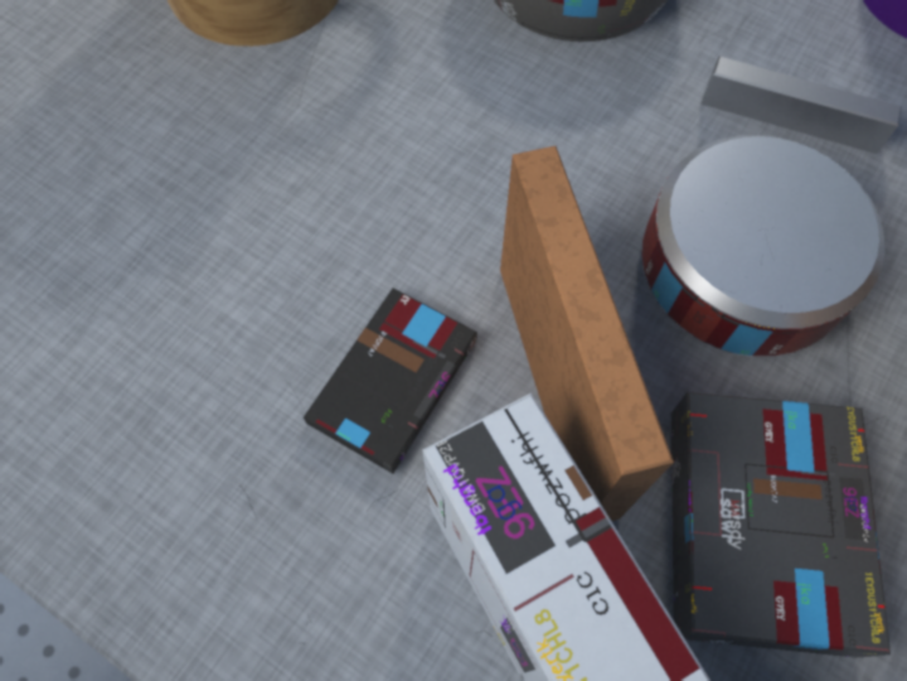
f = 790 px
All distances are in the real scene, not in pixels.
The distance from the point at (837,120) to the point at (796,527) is 18.4 centimetres.
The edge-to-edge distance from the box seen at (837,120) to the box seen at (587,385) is 11.5 centimetres.
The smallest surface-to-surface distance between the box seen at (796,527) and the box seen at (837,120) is 13.3 centimetres.
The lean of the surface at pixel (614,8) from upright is 7 deg.
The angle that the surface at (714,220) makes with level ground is 0 deg.
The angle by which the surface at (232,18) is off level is 86 deg.
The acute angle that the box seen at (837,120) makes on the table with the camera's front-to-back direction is 69 deg.
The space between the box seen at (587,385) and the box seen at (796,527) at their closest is 1.9 centimetres.
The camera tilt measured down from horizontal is 66 deg.
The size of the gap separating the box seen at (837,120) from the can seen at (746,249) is 3.4 centimetres.
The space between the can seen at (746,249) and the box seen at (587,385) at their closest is 4.1 centimetres.
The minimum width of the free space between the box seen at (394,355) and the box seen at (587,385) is 1.7 centimetres.
